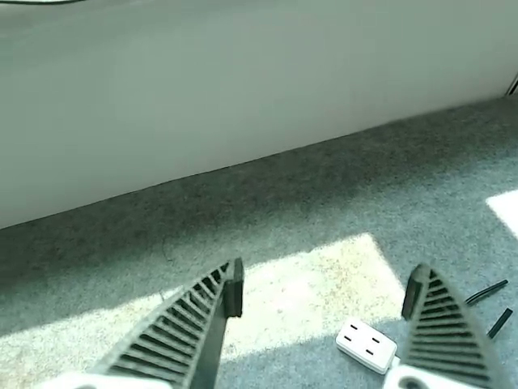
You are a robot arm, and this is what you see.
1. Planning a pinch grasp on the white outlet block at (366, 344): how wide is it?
3 cm
